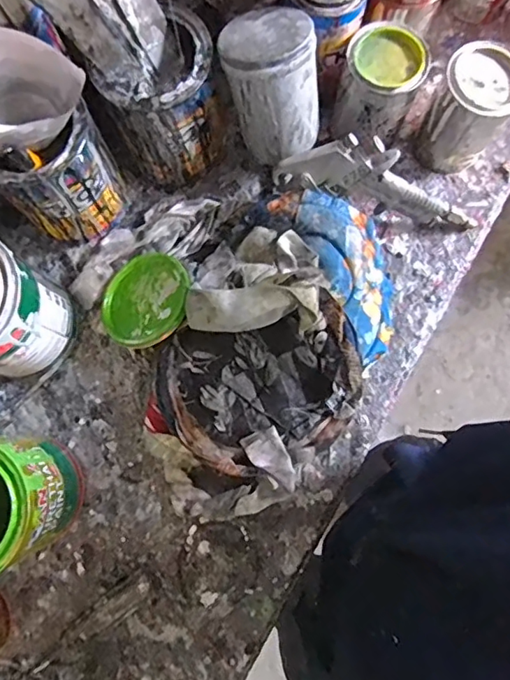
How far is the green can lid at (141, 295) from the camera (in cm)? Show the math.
Opposite edges: (146, 253), (146, 348)
Actual size: about 9.0 cm
Size in pixels = 348 - 253 = 95 px
Focal length: about 530 px
Distance from the camera = focal length * actual size / size in pixels = 530 * 9.0 / 95 = 50.2 cm
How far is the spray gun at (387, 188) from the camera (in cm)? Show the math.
Opposite edges: (274, 168), (476, 221)
Actual size: about 19.5 cm
Size in pixels = sqrt((476 - 274)^2 + (221 - 168)^2) = 209 px
Distance from the camera = focal length * actual size / size in pixels = 530 * 19.5 / 209 = 49.4 cm
